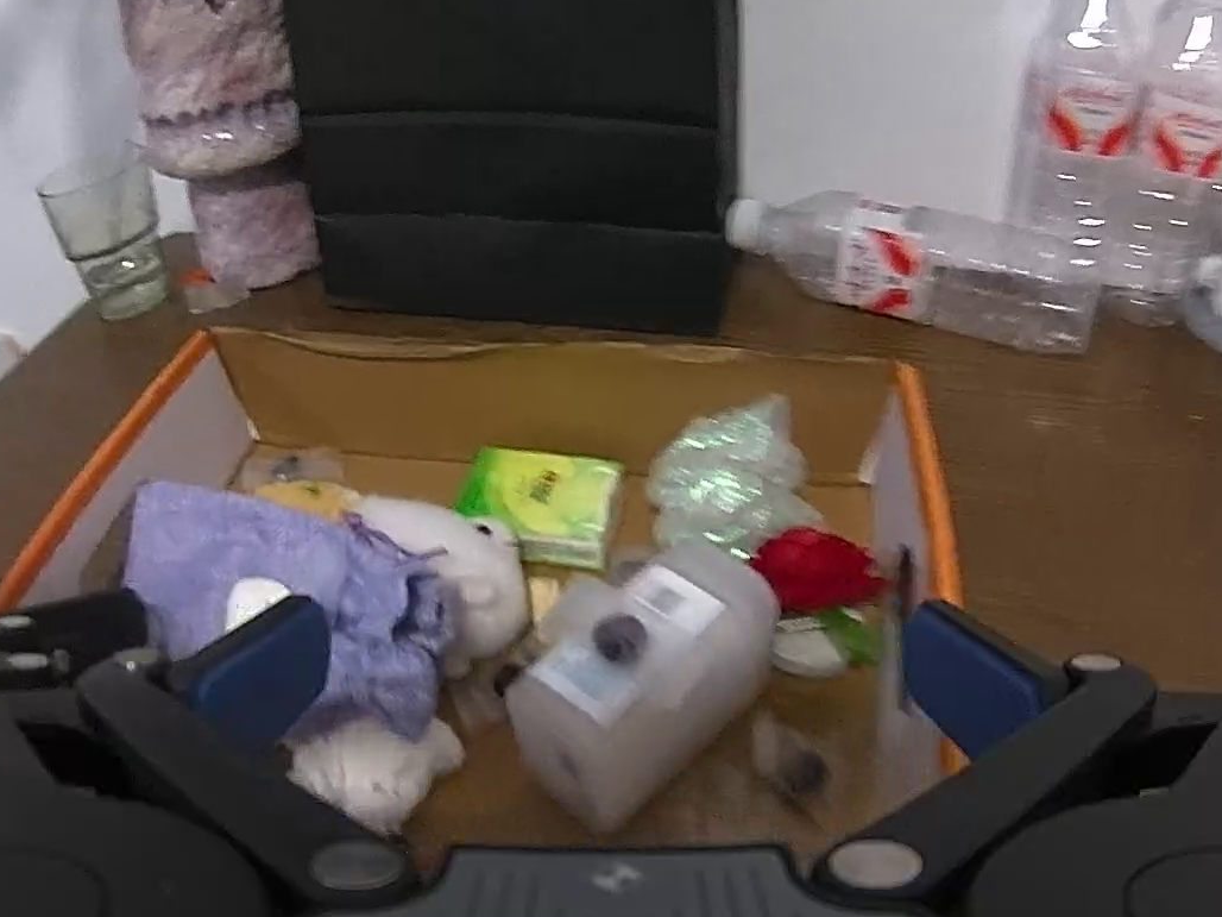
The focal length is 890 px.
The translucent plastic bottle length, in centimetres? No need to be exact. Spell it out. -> ten centimetres
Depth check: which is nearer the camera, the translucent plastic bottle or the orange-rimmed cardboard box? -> the translucent plastic bottle
